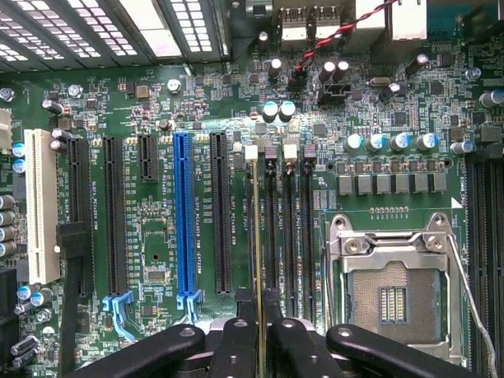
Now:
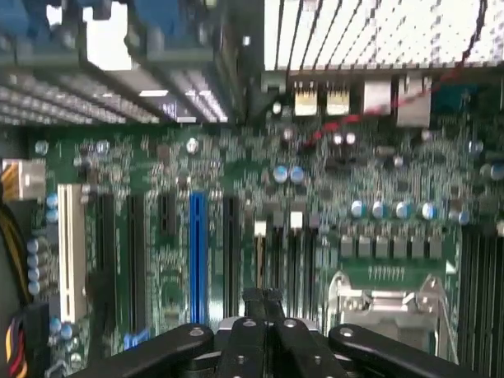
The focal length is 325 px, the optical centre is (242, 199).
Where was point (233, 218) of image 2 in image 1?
[221, 157]
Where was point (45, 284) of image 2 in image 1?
[12, 247]
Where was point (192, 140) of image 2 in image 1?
[173, 80]
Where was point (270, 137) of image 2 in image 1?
[257, 73]
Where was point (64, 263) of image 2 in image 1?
[33, 216]
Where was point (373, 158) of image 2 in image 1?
[367, 91]
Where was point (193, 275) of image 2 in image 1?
[180, 226]
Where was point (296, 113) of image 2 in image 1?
[284, 40]
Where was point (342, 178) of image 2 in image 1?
[336, 112]
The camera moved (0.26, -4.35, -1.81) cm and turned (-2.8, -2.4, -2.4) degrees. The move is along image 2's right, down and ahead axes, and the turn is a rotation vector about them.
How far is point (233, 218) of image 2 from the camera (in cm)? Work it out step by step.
In image 1: (221, 157)
Lens distortion: small
Corrected for the turn = (221, 157) rotated by (2.8, 2.4, 2.4) degrees = (237, 140)
Disparity in y = 140 - 218 = -78 px
Pixels from centre = 140 - 199 = -59 px
Depth = (focal length × move down - pixels from centre × move ahead) / disparity = (325 × (-4.35) - (-59) × (-1.81)) / (-78) = (-1413.75 - 106.79) / (-78) = -1520.54 / (-78) = 19.5 cm
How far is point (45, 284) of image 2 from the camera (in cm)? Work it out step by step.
In image 1: (12, 247)
Lens distortion: small
Corrected for the turn = (12, 247) rotated by (2.8, 2.4, 2.4) degrees = (32, 221)
Disparity in y = 221 - 284 = -63 px
Pixels from centre = 221 - 199 = 22 px
Depth = (focal length × move down - pixels from centre × move ahead) / disparity = (325 × (-4.35) - 22 × (-1.81)) / (-63) = (-1413.75 - (-39.82)) / (-63) = -1373.93 / (-63) = 21.8 cm
